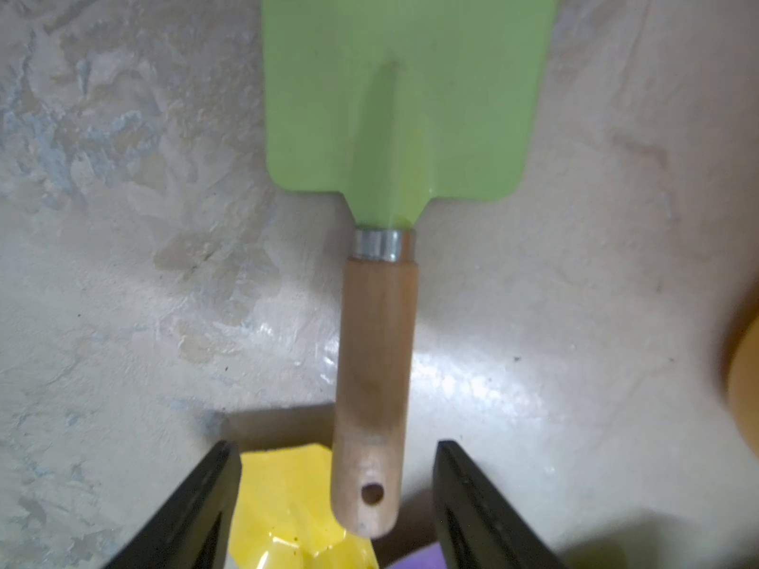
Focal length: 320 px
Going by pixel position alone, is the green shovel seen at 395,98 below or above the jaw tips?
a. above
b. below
a. above
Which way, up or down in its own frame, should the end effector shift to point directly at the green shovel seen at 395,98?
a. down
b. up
b. up
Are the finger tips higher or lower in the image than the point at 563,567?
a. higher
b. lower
a. higher
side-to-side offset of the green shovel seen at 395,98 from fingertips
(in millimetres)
16 mm to the right
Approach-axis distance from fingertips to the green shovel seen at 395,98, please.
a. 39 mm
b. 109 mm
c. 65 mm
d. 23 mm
a. 39 mm
